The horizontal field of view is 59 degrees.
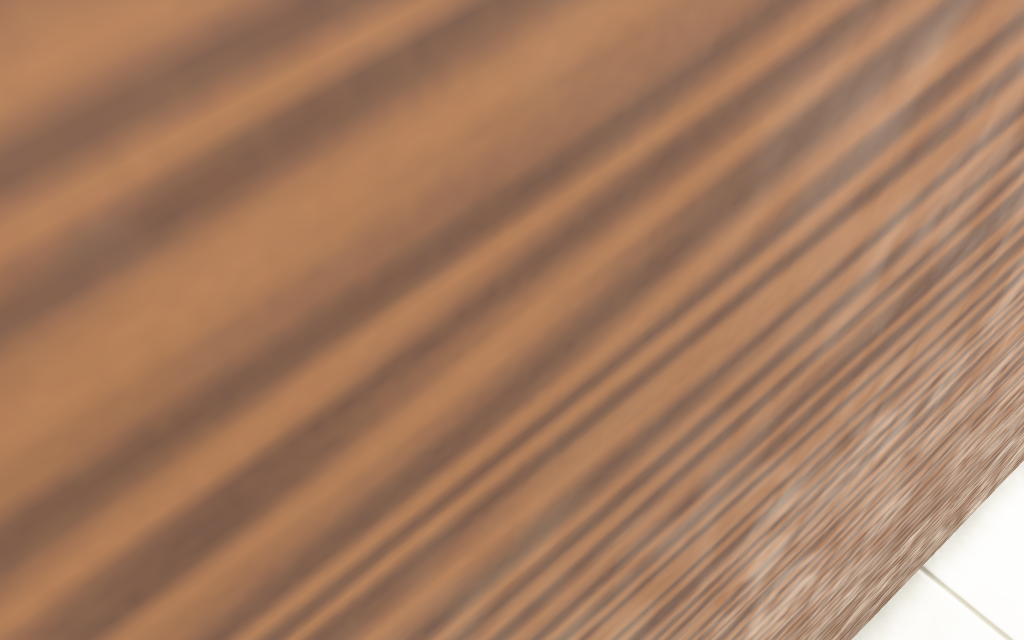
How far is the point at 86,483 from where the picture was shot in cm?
13.0

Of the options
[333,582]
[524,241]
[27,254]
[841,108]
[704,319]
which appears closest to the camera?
[27,254]

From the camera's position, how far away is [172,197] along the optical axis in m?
0.112

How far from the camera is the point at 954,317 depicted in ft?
1.437

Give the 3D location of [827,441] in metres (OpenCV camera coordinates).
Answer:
(0.145, 0.056, 0.416)

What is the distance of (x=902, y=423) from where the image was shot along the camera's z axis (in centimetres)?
51.0

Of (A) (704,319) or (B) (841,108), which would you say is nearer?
(B) (841,108)

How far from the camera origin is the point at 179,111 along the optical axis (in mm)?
105

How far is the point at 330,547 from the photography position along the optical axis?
0.184 metres

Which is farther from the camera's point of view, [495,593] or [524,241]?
[495,593]

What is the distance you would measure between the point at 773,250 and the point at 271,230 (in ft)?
0.519

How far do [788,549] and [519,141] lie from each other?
1.379 feet

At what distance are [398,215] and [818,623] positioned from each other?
2.537ft

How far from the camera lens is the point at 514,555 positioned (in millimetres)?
250

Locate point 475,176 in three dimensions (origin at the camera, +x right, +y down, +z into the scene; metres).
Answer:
(-0.006, -0.023, 0.146)

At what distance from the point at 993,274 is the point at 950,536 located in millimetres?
877

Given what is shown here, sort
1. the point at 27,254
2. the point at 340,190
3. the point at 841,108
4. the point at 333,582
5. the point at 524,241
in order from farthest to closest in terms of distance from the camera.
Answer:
the point at 841,108
the point at 333,582
the point at 524,241
the point at 340,190
the point at 27,254

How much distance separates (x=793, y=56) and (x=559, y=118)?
6.8 cm

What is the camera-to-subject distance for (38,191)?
10.0 centimetres

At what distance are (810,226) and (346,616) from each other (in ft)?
0.522

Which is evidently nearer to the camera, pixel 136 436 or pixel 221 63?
pixel 221 63

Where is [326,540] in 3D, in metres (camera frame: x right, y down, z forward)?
(-0.037, 0.044, 0.182)

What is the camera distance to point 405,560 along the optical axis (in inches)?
8.24
